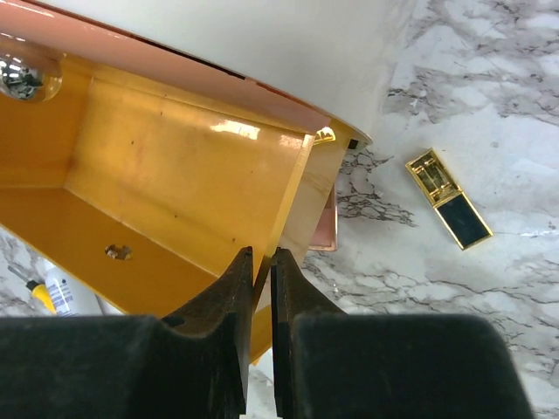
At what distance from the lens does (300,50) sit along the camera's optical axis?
106 mm

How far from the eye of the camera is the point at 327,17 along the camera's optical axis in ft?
0.362

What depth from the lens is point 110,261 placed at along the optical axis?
0.223 meters

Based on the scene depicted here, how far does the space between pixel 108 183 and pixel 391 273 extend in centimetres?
24.2

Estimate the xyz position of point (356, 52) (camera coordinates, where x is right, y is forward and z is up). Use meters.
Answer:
(0.028, 0.126, 0.059)

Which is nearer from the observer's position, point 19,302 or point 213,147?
point 213,147

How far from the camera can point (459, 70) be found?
0.828 feet

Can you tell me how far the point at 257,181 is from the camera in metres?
0.218

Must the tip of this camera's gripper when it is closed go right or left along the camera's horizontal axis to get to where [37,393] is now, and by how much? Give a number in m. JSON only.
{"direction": "left", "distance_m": 0.016}

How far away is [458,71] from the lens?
0.829 ft

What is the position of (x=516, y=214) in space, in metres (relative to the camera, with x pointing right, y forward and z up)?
(0.170, 0.246, -0.002)

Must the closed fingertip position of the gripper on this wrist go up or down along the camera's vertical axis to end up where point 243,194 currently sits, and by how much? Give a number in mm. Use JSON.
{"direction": "up", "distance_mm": 31}

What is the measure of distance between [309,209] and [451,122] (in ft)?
0.520

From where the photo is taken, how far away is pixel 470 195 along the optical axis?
257 mm

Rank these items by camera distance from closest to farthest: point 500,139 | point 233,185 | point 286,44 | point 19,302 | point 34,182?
point 286,44 → point 233,185 → point 500,139 → point 34,182 → point 19,302

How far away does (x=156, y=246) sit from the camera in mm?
253

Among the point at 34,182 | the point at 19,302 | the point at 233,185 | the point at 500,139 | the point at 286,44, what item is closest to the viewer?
the point at 286,44

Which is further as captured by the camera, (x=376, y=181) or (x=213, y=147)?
(x=376, y=181)

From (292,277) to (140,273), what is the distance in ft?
0.485

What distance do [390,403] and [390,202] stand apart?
0.264 meters

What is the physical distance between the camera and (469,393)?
0.030m

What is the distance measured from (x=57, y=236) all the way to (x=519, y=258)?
32.9cm

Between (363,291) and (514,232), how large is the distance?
12.3cm

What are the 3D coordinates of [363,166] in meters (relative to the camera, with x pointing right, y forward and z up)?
(0.068, 0.286, 0.038)

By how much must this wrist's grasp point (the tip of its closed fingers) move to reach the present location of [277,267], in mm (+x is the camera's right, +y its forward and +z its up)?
(4, -34, 1)

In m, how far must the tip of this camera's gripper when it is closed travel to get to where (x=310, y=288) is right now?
0.053

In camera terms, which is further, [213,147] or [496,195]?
[496,195]
